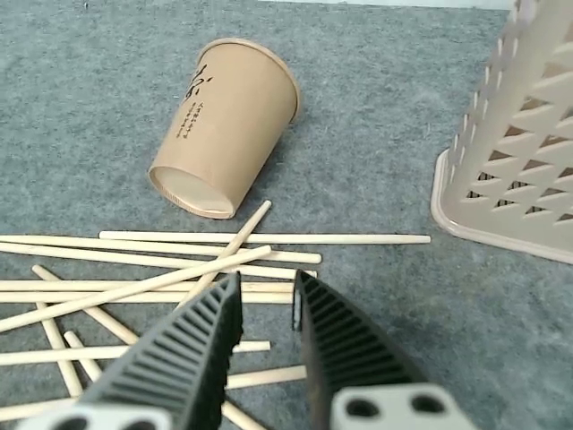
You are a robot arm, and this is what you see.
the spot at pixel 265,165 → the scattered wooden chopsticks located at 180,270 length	0.09 meters
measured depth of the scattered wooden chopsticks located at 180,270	0.22 meters
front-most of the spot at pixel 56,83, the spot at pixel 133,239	the spot at pixel 133,239
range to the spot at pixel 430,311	0.20 meters
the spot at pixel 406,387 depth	0.08 meters
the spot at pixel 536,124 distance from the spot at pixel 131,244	0.20 meters
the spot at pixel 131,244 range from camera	0.23 meters
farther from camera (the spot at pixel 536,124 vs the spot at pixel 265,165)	the spot at pixel 265,165
